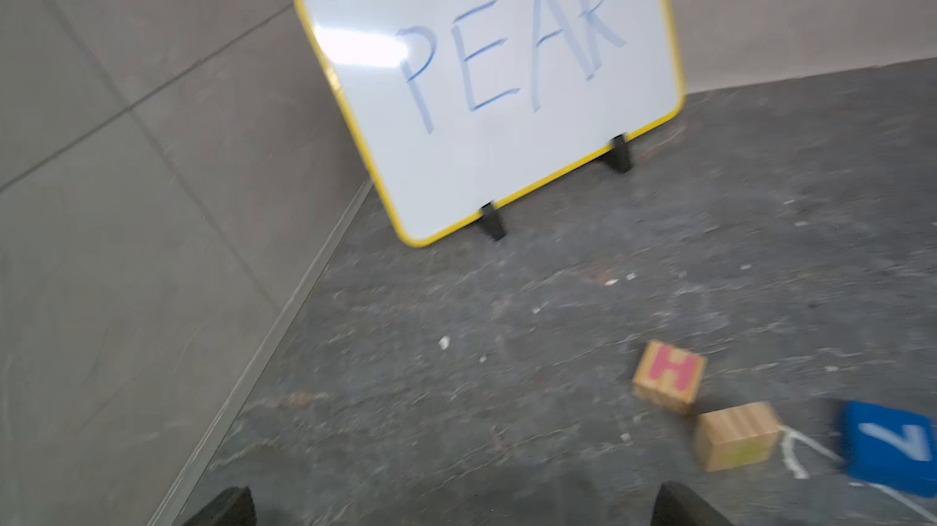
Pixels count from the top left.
Query: In the direction the fingers point, how far is the blue block at (890, 440) ahead of the jaws?
A: 11.1 centimeters B: 26.5 centimeters C: 7.1 centimeters D: 17.1 centimeters
Result: C
Query: What's the depth of the bare wooden block at (669, 373) in this frame?
A: 14.7 centimeters B: 23.0 centimeters C: 35.9 centimeters
Result: B
Query: does the gripper need to shift left to line up with the blue block at (890, 440)
A: No B: Yes
Result: A
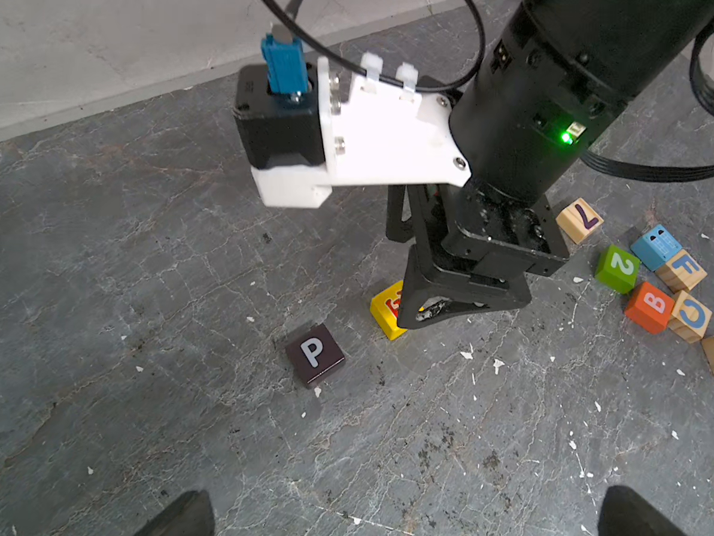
Query: In the direction the fingers point, how far is the blue block at (656, 244) ahead of the jaws?
A: 53.3 centimeters B: 27.5 centimeters C: 103.1 centimeters
Result: B
Query: What's the depth of the green block at (617, 272) in this frame?
A: 129.3 centimeters B: 34.3 centimeters C: 66.6 centimeters
Result: B
Query: does the gripper need to shift left to line up with the bare wooden block at (577, 220)
A: No B: Yes
Result: A
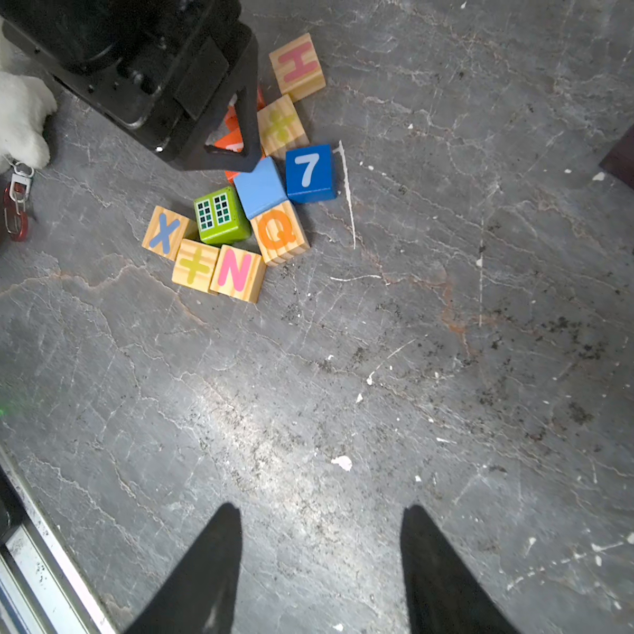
Query: In the direction the fingers point, how far is the green block ahead of the jaws?
A: 17.0 centimeters B: 63.8 centimeters C: 32.9 centimeters D: 8.8 centimeters
Result: A
Query: What's the depth of the blue cube at (310, 161) in this frame?
A: 93.6 centimeters B: 190.6 centimeters C: 45.9 centimeters D: 22.5 centimeters
Result: D
Query: does the gripper need to shift left to line up with the green block
A: No B: Yes
Result: B
